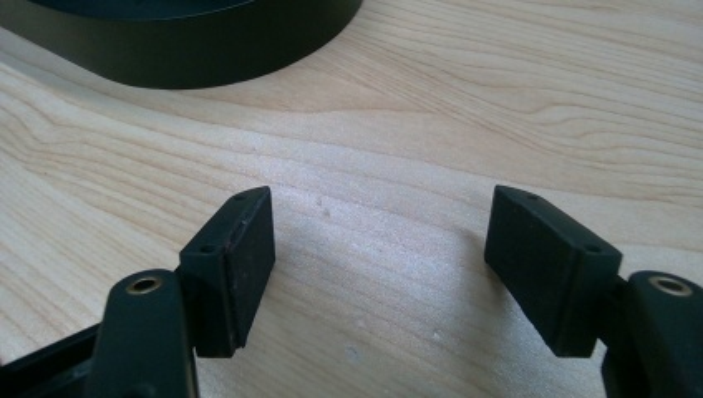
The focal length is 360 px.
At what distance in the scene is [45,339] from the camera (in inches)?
3.72

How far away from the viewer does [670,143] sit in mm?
121

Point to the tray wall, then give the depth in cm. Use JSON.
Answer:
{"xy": [189, 62], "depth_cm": 12.5}

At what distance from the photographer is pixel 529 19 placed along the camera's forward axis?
0.500ft

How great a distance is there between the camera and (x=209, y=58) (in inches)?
4.90

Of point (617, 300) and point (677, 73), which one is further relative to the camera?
point (677, 73)

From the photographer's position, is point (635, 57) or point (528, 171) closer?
point (528, 171)

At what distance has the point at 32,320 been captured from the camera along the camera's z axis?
0.318 ft

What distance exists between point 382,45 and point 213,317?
12.2cm

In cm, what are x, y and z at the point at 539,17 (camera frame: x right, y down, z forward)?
(8.1, -7.8, 15.3)

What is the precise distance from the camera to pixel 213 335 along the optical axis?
67 millimetres

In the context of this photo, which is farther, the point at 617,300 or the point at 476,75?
the point at 476,75

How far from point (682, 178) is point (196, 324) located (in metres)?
0.146

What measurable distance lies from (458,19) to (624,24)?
6.9 cm

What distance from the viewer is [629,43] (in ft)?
0.472

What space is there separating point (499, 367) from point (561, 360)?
0.015 metres

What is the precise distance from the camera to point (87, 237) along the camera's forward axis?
0.354 feet

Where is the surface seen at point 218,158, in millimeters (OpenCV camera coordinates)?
(-44, -14, 121)
